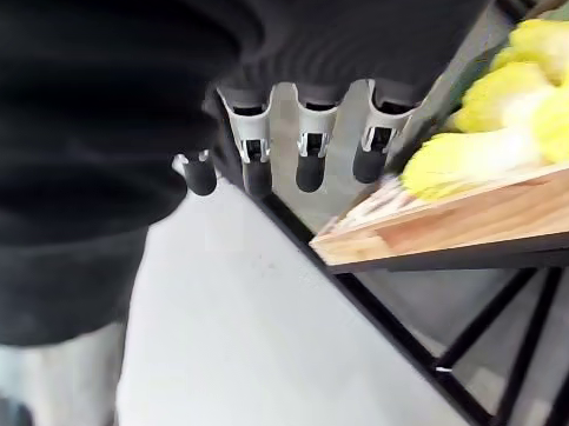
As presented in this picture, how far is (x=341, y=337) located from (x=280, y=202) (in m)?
0.297

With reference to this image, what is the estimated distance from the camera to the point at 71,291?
60 mm

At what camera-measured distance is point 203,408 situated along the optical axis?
0.552 m

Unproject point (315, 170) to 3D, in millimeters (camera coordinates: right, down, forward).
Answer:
(18, -26, 221)

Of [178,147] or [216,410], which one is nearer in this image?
[178,147]

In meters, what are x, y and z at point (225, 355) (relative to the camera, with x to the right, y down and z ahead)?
(-0.102, 0.251, 0.597)

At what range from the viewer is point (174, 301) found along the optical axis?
605 millimetres

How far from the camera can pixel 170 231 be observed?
2.148ft

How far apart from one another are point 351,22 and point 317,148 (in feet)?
0.413

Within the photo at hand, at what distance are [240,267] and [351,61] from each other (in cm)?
60.7

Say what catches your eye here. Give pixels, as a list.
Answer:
- cabbages [487,127]

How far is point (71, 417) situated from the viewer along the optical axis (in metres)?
0.071

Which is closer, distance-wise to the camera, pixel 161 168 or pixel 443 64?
pixel 161 168

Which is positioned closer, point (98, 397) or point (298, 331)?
point (98, 397)

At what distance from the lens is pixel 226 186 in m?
0.731

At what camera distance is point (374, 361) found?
0.675 metres

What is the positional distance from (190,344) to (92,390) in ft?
1.835

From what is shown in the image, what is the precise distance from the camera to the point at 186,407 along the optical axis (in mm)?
545
